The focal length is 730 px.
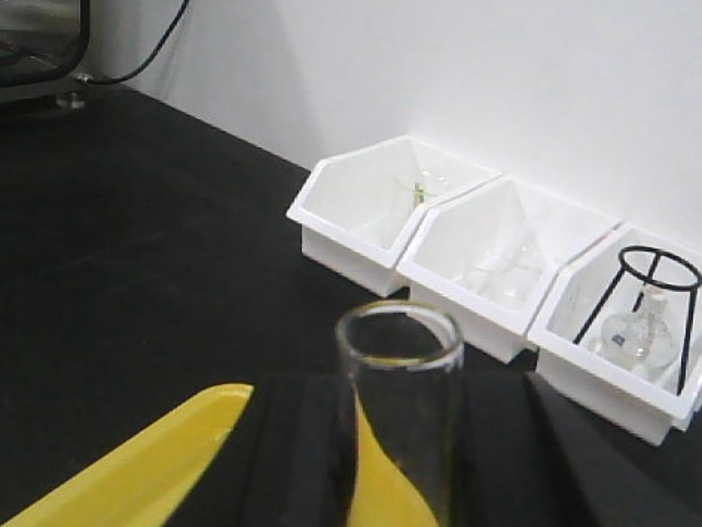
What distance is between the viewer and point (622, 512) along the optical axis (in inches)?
3.01

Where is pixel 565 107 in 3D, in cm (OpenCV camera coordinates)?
(25.5, -18.5, 85.2)

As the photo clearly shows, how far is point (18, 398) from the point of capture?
626 mm

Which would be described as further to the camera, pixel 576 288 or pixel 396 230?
pixel 396 230

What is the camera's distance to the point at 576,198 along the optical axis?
34.64 inches

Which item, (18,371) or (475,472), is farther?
(18,371)

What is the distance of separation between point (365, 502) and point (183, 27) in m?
1.22

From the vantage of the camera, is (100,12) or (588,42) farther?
(100,12)

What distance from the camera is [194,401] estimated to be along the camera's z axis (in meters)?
0.61

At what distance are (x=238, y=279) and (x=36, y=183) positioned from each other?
325 millimetres

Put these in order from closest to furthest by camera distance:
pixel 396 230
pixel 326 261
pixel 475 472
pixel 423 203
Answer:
1. pixel 475 472
2. pixel 423 203
3. pixel 326 261
4. pixel 396 230

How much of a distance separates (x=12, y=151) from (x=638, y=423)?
870 mm

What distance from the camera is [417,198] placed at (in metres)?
0.87

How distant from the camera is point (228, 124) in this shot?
121.8 centimetres

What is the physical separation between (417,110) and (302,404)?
0.91 m

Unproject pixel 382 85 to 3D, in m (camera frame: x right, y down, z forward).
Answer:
(0.044, -0.247, 1.005)

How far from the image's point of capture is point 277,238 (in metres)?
0.93

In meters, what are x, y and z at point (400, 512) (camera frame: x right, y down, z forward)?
(0.007, 0.033, 0.099)

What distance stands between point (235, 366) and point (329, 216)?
0.27 m

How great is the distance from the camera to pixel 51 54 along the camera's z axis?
1144mm

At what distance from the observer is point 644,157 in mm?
813

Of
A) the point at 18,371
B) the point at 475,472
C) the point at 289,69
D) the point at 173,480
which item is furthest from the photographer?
the point at 289,69

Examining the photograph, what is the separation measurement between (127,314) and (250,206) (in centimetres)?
29.4
